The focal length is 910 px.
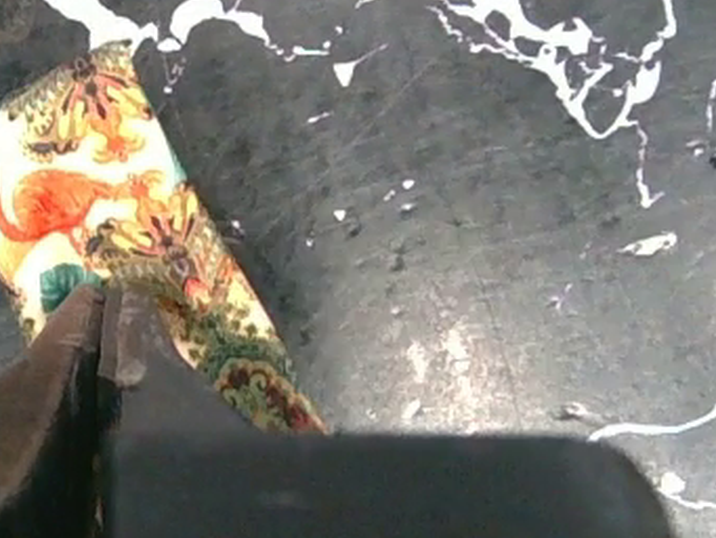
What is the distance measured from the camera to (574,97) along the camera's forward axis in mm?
161

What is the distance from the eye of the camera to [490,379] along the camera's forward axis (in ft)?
0.51

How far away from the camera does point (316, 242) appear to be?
156mm

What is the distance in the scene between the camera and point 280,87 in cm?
15.8

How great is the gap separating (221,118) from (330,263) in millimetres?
31

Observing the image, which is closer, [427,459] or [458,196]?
[427,459]

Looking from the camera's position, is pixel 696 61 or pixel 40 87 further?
pixel 696 61

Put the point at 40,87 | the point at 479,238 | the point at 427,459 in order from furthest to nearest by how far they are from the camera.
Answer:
the point at 479,238 → the point at 40,87 → the point at 427,459

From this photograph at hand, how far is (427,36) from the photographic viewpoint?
0.527 feet

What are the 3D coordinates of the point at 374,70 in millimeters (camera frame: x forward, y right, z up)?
(160, 3, 34)

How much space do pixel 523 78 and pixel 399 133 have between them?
0.074 feet

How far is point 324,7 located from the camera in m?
0.16

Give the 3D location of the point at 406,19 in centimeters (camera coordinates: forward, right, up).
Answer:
(16.1, 0.8, 4.3)

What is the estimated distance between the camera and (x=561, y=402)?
15.6 centimetres

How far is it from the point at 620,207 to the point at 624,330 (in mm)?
20

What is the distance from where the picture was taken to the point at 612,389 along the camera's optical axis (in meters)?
0.16

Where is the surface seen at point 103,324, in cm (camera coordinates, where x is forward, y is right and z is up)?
(12.1, -3.4, -0.8)

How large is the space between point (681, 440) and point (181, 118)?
0.10 meters

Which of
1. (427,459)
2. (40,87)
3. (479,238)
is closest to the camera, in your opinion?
(427,459)

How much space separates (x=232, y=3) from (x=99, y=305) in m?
0.06

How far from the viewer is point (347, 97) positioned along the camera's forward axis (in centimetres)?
15.9

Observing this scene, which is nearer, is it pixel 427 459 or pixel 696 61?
pixel 427 459

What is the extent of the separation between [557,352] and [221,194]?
6.0 cm
